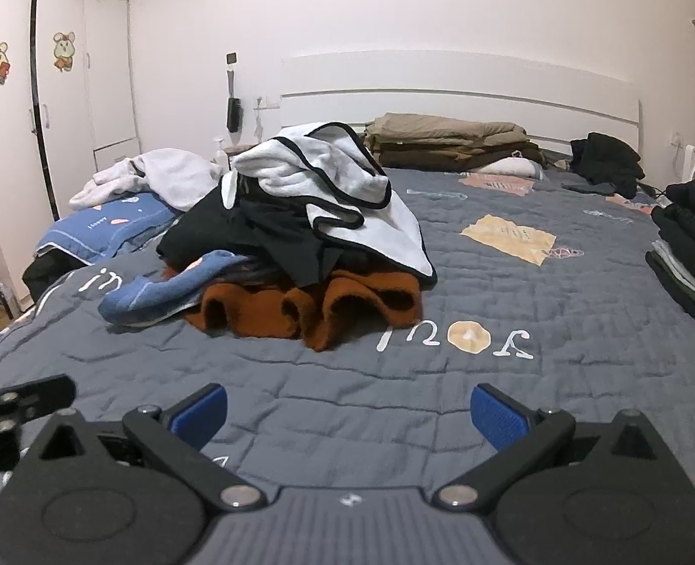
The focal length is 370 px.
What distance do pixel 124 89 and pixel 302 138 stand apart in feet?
6.98

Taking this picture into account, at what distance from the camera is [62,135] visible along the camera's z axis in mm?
1474

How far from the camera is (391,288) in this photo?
476 mm

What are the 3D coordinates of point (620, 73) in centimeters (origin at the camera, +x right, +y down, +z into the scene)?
(126.5, -99.3, 117.1)

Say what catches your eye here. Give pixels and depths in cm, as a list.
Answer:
- white headboard (459,98): 144.2 cm
- rust-brown knit (314,308): 45.4 cm

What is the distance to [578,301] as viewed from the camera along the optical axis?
506 millimetres

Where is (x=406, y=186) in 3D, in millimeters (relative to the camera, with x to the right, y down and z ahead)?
(176, -286, 1074)

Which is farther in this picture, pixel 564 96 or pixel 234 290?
pixel 564 96

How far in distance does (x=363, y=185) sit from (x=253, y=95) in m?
1.55

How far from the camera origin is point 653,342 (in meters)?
0.39

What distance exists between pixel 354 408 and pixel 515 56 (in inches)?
65.89

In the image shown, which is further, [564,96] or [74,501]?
[564,96]

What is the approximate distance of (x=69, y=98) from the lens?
144.5cm

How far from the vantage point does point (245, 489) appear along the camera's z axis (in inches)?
2.18

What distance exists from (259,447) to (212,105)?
205.1 centimetres

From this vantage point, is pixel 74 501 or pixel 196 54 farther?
pixel 196 54

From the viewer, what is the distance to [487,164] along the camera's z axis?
1270 millimetres

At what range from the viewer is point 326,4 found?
144.2cm
